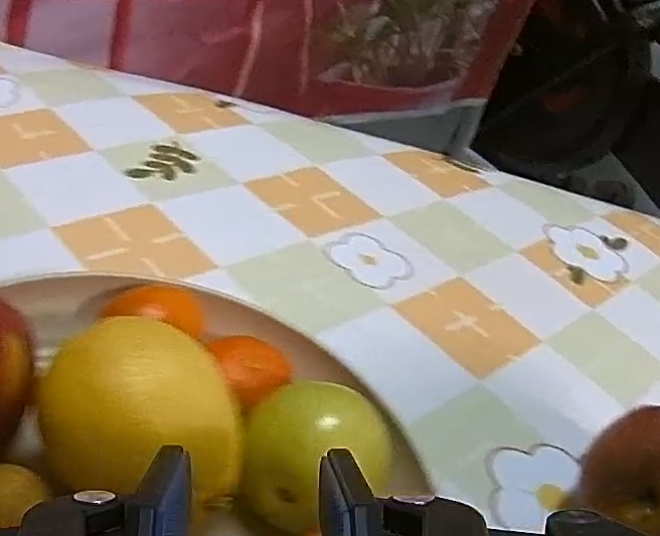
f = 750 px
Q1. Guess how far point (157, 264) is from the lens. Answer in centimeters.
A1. It's 32.2 cm away.

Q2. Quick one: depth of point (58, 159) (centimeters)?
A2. It's roughly 36.6 cm from the lens.

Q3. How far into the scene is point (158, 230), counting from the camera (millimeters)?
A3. About 342 mm.

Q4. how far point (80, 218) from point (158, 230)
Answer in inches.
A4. Estimated: 1.4 in.

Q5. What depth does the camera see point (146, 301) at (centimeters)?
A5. Approximately 25.1 cm.

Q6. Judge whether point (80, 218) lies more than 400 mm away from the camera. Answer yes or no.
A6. no

